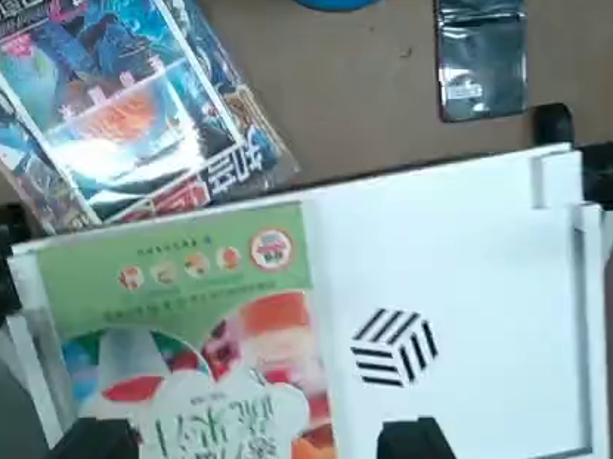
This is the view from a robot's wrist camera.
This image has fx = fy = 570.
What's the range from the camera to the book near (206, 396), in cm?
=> About 40.4 centimetres.
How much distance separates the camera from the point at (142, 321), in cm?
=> About 37.6 centimetres.
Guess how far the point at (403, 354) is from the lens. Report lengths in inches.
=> About 16.8 inches.
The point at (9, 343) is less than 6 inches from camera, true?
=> No.
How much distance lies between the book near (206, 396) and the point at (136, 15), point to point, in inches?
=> About 11.8 inches.
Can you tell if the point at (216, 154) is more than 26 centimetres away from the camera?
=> Yes.
